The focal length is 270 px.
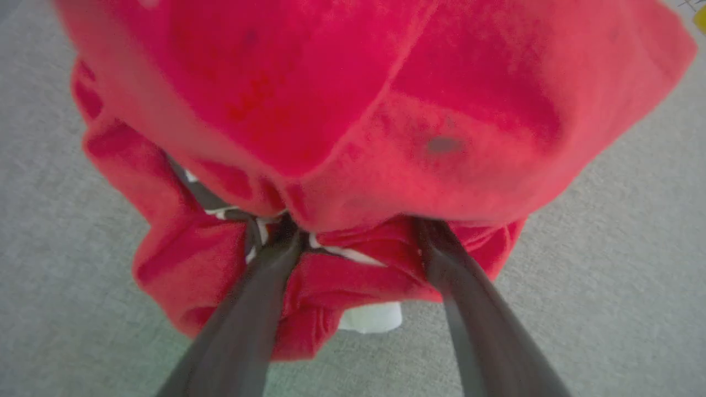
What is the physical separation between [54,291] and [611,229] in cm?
24.3

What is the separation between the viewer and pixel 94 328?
91mm

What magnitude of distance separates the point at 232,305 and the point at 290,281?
0.020 m

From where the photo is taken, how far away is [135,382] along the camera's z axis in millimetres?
90

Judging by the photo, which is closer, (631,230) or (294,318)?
(294,318)

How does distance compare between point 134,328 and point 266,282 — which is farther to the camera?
point 134,328

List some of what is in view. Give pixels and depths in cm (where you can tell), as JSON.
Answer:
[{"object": "white scrap", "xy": [369, 317], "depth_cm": 9.4}, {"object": "garment", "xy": [353, 110]}]

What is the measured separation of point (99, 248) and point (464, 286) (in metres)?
0.125

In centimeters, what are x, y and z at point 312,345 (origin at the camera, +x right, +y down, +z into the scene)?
(-1.2, 4.6, 7.7)

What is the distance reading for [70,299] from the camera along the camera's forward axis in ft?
0.300

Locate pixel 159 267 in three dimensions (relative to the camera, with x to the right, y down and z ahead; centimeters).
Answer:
(-5.2, 2.1, 7.1)

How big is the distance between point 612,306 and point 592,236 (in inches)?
1.43

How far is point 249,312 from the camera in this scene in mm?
64

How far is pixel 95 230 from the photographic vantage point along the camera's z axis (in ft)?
0.313

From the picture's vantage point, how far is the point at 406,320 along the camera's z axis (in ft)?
0.348

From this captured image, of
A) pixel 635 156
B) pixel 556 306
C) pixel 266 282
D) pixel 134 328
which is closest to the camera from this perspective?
pixel 266 282

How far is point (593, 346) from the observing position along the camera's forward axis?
12.1cm

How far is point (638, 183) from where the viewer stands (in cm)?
13.8
